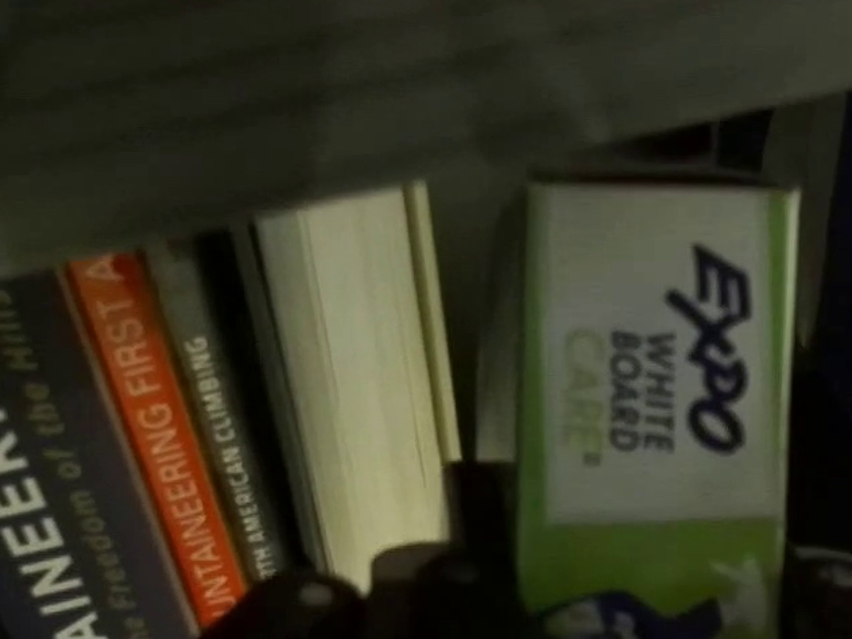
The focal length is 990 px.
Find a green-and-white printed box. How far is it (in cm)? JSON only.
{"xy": [661, 256], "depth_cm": 12.5}
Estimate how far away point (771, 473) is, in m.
0.13
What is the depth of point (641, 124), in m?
0.09
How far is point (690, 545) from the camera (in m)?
0.13
